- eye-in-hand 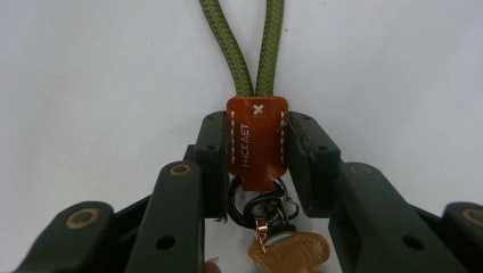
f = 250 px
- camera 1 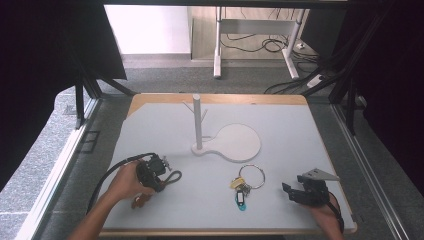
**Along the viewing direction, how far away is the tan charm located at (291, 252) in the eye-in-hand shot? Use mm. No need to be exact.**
About 112 mm from the camera.

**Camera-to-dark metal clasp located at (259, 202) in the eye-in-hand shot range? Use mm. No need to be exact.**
Somewhere near 96 mm.

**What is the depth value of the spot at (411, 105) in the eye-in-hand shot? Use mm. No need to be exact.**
112 mm from the camera.

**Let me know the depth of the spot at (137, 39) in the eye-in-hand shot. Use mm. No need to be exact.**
I'd say 104 mm.

